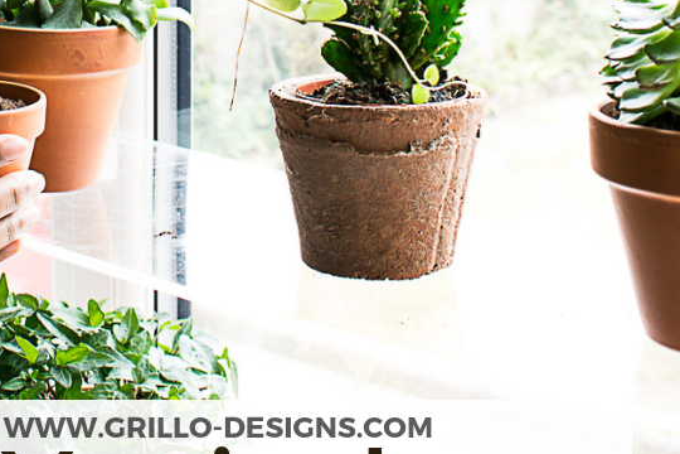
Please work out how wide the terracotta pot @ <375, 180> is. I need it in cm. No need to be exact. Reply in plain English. A grasp on the terracotta pot @ <375, 180> requires a jaw opening of about 11cm.
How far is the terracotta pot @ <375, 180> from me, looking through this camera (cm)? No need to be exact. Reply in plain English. The estimated depth of the terracotta pot @ <375, 180> from the camera is 107cm.
